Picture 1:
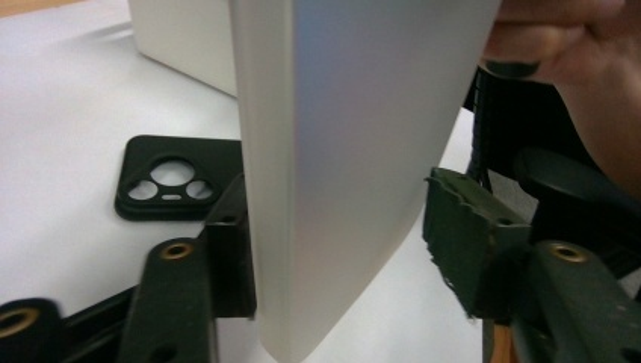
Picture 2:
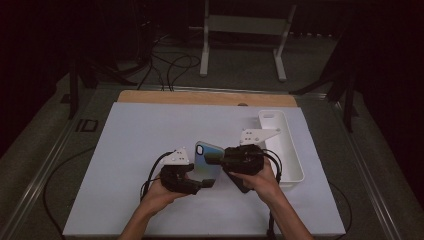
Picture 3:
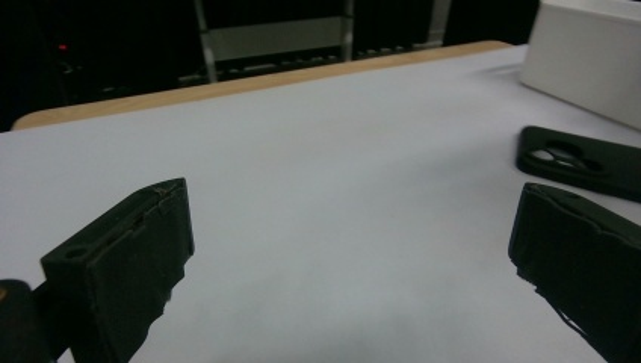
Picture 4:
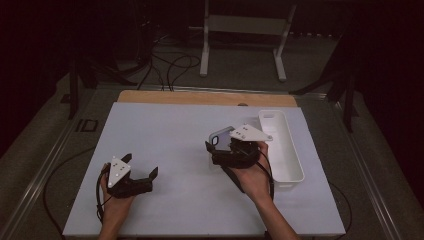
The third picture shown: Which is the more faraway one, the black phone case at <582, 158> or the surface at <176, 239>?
Measured from the camera, the farther of the black phone case at <582, 158> and the surface at <176, 239> is the black phone case at <582, 158>.
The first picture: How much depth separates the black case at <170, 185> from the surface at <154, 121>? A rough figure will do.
The distance from the camera to the surface at <154, 121> exceeds that to the black case at <170, 185> by 5 cm.
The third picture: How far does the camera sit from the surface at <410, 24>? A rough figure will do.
As far as I can tell, the surface at <410, 24> is 246 cm from the camera.
